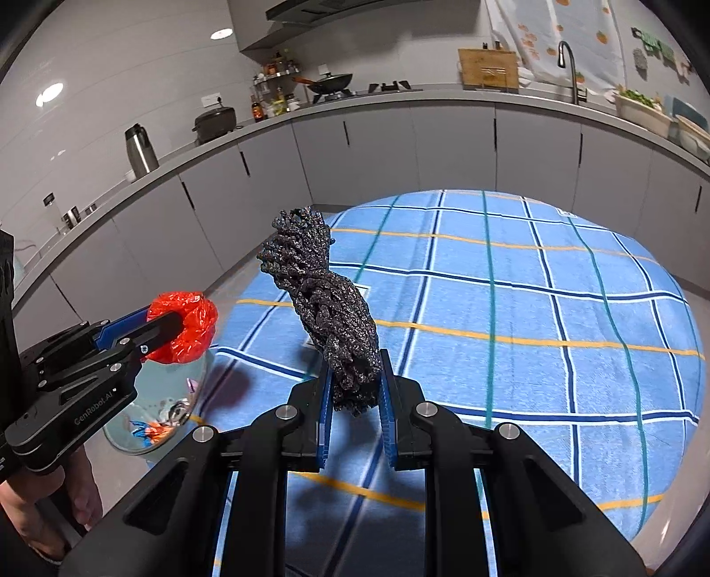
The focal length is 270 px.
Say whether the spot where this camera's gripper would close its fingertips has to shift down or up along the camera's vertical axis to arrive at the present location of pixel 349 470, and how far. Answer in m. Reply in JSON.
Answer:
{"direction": "down", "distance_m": 0.090}

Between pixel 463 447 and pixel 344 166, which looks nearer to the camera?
pixel 463 447

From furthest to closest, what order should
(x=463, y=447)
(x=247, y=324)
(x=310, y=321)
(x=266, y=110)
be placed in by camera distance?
(x=266, y=110), (x=247, y=324), (x=310, y=321), (x=463, y=447)

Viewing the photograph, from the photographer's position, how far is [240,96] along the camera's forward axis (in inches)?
65.13

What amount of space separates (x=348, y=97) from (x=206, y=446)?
5.770 ft

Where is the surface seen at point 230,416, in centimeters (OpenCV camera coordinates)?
(-10.4, 10.9, 20.2)

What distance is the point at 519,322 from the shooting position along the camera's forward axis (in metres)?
0.236

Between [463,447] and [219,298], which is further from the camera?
[219,298]

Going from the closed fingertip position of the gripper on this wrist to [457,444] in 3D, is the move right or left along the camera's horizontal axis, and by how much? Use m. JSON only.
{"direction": "right", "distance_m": 0.028}

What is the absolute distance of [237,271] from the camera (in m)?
1.550

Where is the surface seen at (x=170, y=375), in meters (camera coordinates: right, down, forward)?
(-0.322, 0.151, 0.395)

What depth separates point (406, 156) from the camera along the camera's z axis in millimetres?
1336

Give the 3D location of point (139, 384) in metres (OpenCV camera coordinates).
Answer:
(-0.359, 0.158, 0.341)

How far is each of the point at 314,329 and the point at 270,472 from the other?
69 millimetres

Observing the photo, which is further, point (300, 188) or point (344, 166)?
point (300, 188)

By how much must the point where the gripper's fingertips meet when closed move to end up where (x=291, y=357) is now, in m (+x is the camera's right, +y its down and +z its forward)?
(-0.058, 0.027, 0.121)

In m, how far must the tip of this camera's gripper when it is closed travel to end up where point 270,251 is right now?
0.082

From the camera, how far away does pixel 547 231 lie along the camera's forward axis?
0.328m

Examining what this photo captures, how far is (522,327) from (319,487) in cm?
23.0

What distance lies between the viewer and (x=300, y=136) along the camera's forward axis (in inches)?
62.26

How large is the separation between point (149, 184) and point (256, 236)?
2.478 ft

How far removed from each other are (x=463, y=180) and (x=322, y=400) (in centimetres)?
144.8

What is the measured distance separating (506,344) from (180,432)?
1.116 feet

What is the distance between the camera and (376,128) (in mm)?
1311

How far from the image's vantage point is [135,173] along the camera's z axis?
89.8 centimetres

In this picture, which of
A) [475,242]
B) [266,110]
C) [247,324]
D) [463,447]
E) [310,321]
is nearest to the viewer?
[463,447]

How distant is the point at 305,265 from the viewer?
0.140m
